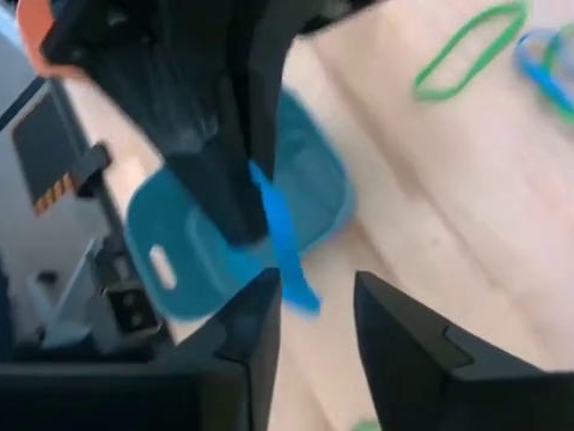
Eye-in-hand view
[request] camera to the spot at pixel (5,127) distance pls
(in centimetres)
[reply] 186.5 centimetres
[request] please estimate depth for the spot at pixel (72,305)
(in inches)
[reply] 55.1 inches
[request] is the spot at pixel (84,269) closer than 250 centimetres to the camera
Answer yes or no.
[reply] Yes
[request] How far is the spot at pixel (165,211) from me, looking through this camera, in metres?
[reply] 0.297 metres
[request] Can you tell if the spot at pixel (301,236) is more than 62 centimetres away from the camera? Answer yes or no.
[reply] No
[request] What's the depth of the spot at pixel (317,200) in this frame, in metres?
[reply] 0.281 metres
